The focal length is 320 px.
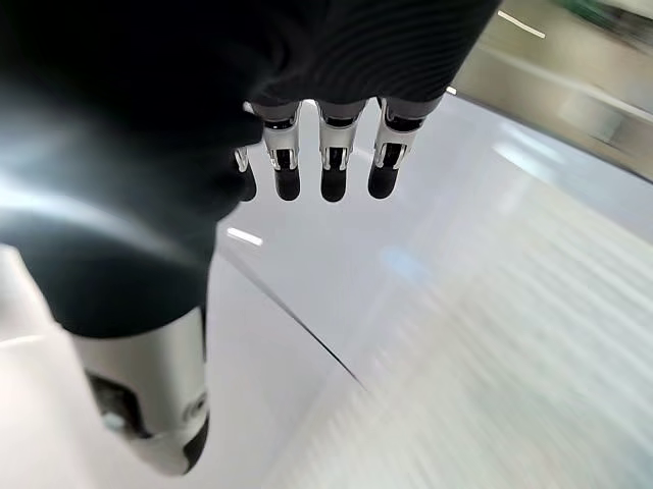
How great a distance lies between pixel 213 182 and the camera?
0.057 metres

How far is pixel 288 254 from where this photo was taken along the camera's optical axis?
89.7 centimetres

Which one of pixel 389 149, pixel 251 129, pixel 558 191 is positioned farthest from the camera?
pixel 558 191

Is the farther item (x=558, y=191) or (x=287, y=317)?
(x=287, y=317)

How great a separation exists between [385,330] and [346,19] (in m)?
0.740

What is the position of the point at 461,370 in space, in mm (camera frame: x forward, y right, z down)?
(672, 311, 231)

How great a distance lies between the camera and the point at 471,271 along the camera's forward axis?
0.680 metres

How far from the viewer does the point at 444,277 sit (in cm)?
70.3

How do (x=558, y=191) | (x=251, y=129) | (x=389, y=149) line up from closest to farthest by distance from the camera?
1. (x=251, y=129)
2. (x=389, y=149)
3. (x=558, y=191)

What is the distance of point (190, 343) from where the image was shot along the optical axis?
64 mm

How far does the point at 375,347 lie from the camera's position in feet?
2.493

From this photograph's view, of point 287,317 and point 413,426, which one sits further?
point 287,317

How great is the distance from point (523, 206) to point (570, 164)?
10.7 cm

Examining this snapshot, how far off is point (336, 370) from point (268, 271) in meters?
0.327

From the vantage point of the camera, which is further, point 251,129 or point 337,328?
point 337,328

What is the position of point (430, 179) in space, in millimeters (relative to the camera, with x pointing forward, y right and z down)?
(735, 269, -181)

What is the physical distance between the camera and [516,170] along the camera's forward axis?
65.8cm

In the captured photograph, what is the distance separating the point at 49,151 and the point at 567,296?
760mm

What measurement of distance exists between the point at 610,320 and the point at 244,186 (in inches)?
29.32

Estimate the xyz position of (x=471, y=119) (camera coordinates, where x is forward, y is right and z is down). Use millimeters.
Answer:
(705, 348, -303)

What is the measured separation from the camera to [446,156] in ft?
2.372

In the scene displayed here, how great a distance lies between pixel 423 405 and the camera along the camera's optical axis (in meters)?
0.699

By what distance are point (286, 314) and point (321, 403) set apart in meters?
0.244
